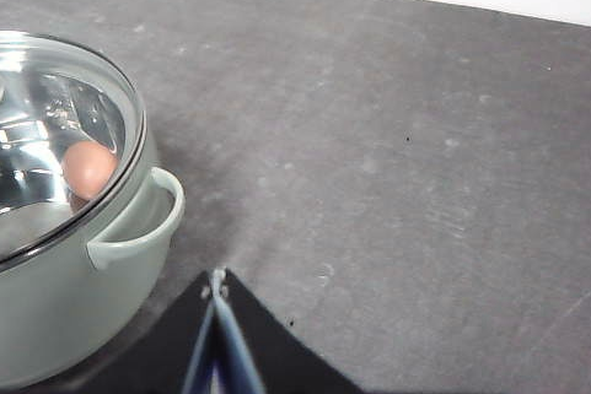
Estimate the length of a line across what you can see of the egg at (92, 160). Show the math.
Real size ≈ 4.0 cm
Endpoints: (69, 184), (105, 148)
Size in the image = √((105 - 69)² + (184 - 148)²) = 51 px
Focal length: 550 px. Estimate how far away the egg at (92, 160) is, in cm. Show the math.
Distance = focal length · real size / size in the image = 550 · 4.0 / 51 = 43.1 cm
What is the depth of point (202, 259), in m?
0.451
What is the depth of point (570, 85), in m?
0.581
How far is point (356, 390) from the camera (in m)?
0.078
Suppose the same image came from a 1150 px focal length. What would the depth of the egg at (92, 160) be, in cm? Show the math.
Distance = focal length · real size / size in the image = 1150 · 4.0 / 51 = 90.2 cm
